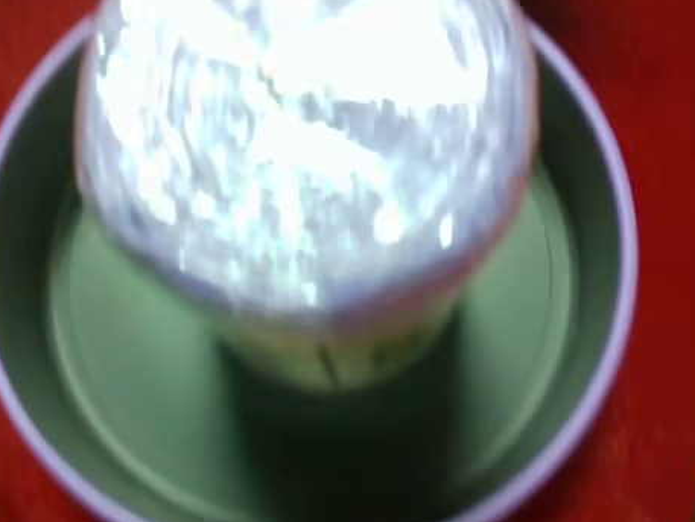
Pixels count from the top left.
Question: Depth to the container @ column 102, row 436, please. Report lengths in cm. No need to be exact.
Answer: Close to 23 cm.

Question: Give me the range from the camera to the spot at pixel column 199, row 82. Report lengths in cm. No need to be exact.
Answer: Roughly 12 cm from the viewpoint.

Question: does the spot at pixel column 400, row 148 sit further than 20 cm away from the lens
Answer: no

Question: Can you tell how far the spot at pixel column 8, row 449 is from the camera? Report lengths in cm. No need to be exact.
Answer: Somewhere near 23 cm.

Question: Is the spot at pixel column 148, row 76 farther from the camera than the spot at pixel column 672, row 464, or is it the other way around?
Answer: The spot at pixel column 672, row 464 is further.

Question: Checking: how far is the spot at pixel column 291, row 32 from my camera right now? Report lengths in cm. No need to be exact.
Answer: About 12 cm from the camera.

